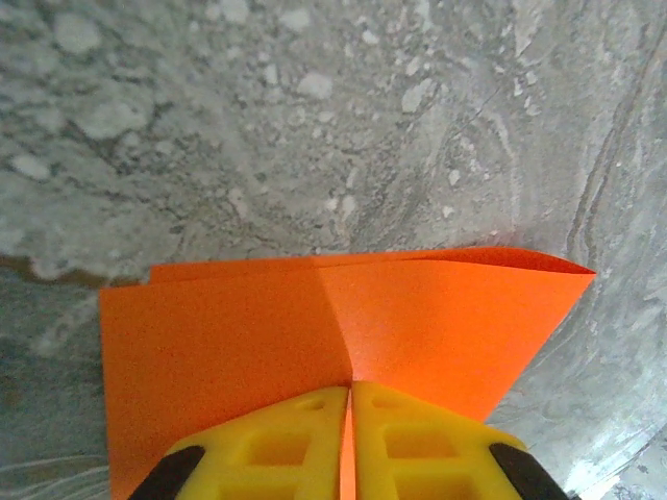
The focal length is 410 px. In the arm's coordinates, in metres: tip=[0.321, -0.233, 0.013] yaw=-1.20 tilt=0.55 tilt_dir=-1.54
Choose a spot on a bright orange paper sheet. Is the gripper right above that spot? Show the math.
Bright orange paper sheet: pixel (206, 344)
Where the gripper would land: (343, 403)
Offset right in the picture ≈ -0.025 m
Offset up in the picture ≈ 0.035 m
Picture right, in the arm's axes = (cos(yaw), sin(yaw)) = (cos(-1.20), sin(-1.20)) = (0.362, -0.932)
Picture up, in the arm's axes = (-sin(yaw), cos(yaw)) = (0.932, 0.362)
Move = offset right × picture right + offset up × picture up = -0.025 × (0.362, -0.932) + 0.035 × (0.932, 0.362) = (0.024, 0.036) m
New position = tip + move = (0.321, -0.233) + (0.024, 0.036) = (0.345, -0.197) m
Length of the move = √(0.024² + 0.036²) = 0.043 m
Lined up (within 0.02 m)? 0.043 ≥ 0.02, so no
